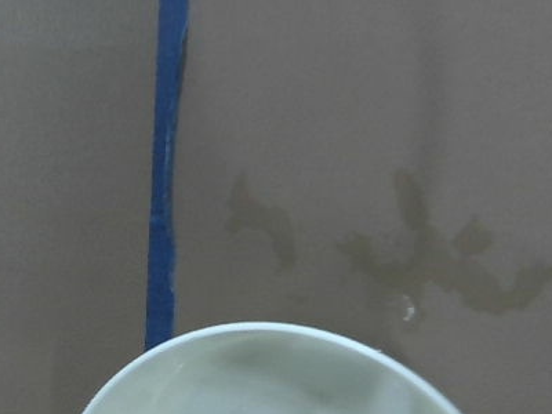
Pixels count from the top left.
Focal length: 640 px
### Could you tell me how far apart pixel 46,398 and pixel 545,44 really are? Roughly is fine.
0.19 meters.

### For this image, is pixel 122,120 less than 0.5 meters away from the camera?
Yes.

### distance pixel 301,249 and pixel 122,120
Roughly is fine.
0.07 meters.

### Pixel 46,398 is it farther from camera than pixel 511,215?
Yes.

### Given 0.5 meters, is pixel 301,249 nearer the camera than that?
Yes.

### distance camera pixel 545,44
Roughly is fine.
0.18 meters.

### what is distance between pixel 305,111 and pixel 507,192
Roughly is fine.
0.06 meters.

### For this image, is pixel 507,192 less than 0.14 meters away from the camera?
No.

